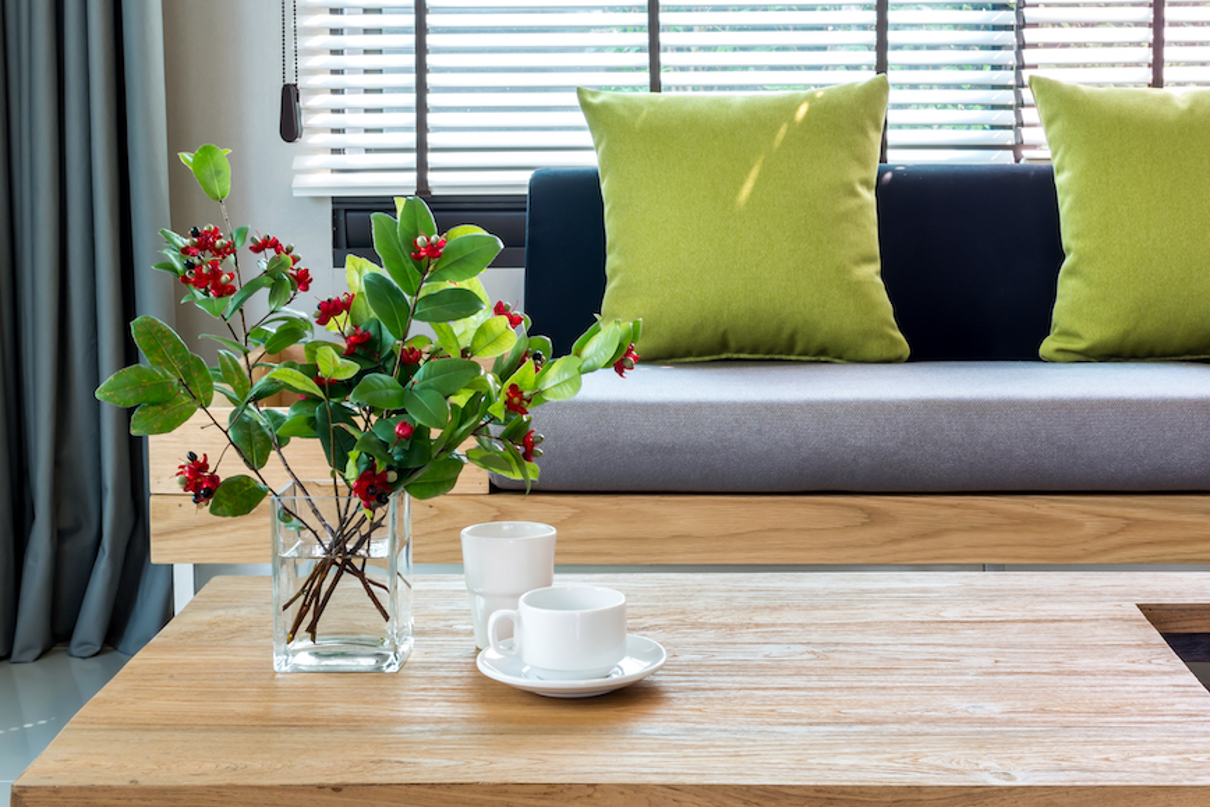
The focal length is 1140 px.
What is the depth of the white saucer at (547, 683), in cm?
88.0
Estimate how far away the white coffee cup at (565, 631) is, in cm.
86.5
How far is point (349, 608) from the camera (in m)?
0.918
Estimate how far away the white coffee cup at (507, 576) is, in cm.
96.5
